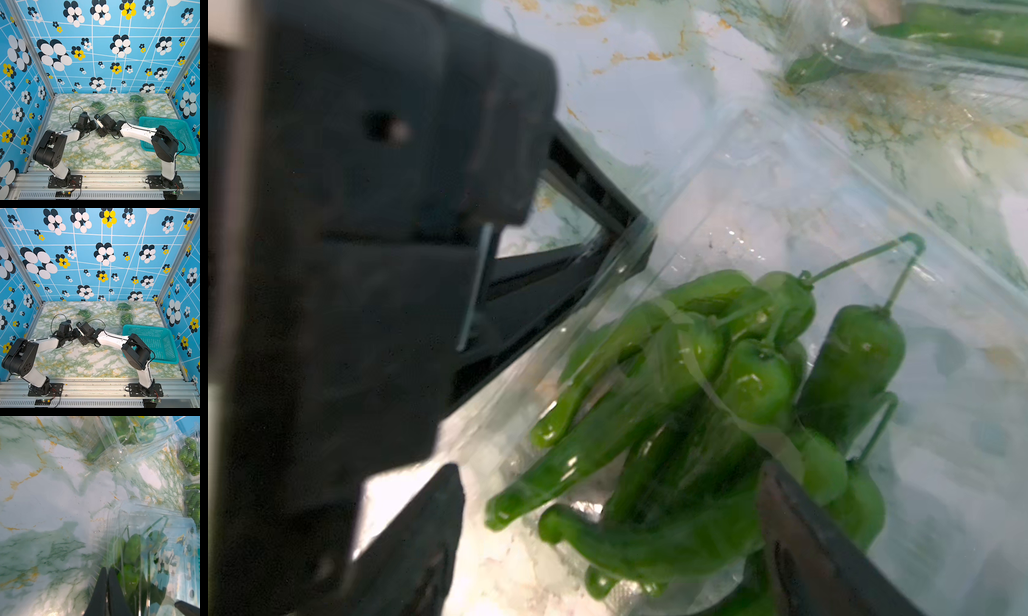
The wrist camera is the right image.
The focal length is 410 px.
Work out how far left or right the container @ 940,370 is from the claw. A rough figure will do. Right: 15 cm.
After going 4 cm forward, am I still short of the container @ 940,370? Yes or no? Yes.
